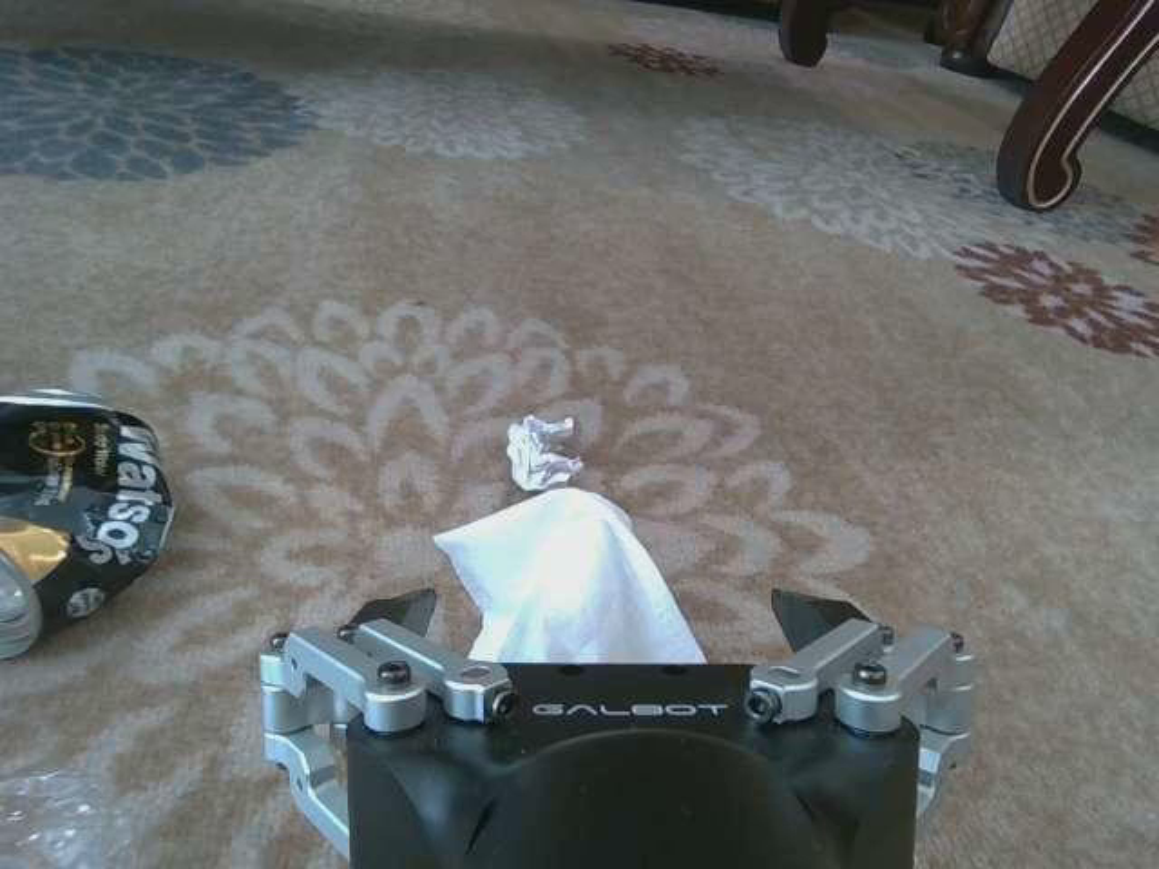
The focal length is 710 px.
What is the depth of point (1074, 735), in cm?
29.1
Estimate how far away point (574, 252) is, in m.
0.568
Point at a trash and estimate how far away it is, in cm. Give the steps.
Pixel: (556, 571)
Edge pixels: (483, 622), (656, 567)
Size in pixels = √((656 − 483)² + (622 − 567)²) = 182 px
Actual size ≈ 6.7 cm
Distance = focal length × actual size / size in pixels = 710 × 6.7 / 182 = 26.1 cm
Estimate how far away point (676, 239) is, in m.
0.619
